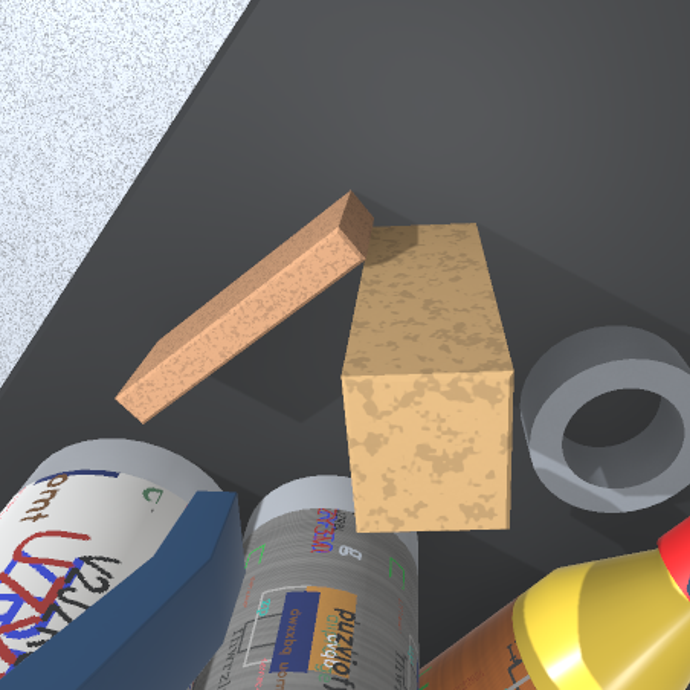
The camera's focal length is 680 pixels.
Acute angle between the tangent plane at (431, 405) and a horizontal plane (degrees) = 0 deg
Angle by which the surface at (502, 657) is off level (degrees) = 77 deg
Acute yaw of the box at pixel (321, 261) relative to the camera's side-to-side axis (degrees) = 40 deg
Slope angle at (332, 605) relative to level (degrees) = 90 deg
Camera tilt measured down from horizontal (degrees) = 62 deg
